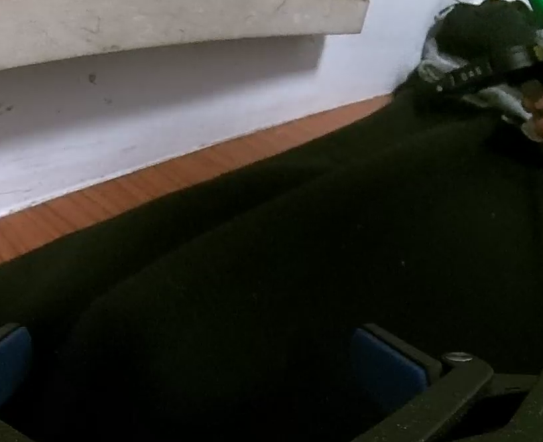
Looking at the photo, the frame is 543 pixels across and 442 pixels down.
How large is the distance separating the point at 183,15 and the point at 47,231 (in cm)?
11.1

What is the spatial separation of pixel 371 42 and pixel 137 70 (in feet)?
0.94

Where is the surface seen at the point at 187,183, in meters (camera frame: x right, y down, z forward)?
(-0.046, -0.021, 0.270)

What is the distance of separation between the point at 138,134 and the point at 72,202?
0.173ft

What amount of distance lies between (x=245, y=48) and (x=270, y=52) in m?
0.03

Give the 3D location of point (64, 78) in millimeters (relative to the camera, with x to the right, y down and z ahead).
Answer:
(-89, -62, 197)

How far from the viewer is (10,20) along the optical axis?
0.12 metres

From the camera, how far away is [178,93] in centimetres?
26.5

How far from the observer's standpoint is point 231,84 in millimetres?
302

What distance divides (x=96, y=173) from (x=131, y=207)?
27mm

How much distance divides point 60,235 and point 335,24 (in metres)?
0.20

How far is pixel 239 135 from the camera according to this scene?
1.104 feet

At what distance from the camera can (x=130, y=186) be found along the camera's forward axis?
25.2 centimetres

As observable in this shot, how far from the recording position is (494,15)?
55.1 cm

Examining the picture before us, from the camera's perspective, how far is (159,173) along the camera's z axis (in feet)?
0.89

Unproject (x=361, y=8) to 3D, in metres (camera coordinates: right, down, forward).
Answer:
(0.064, -0.141, 0.309)

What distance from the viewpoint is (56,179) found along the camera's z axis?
222 mm

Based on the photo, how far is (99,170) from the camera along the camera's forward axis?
0.24 meters
